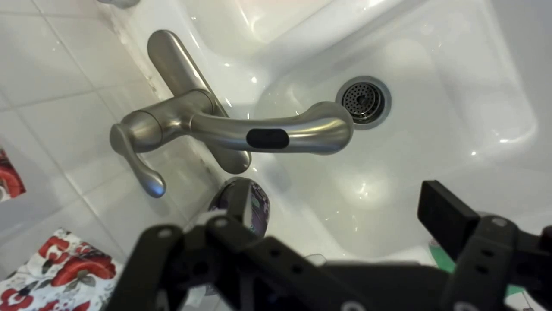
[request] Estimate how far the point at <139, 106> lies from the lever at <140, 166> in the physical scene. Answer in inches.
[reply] approx 8.4 in
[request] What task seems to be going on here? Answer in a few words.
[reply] Working at a kitchen sink
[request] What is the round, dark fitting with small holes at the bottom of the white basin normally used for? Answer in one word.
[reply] Draining
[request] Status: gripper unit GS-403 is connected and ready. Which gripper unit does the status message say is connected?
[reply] The connected gripper unit is GS-403.
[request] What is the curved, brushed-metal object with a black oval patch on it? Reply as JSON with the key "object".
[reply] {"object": "faucet"}
